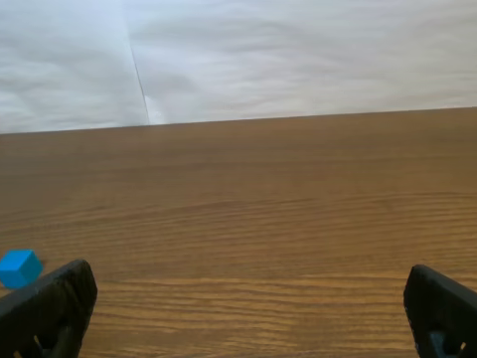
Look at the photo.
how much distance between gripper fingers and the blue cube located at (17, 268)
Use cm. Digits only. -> 31.1
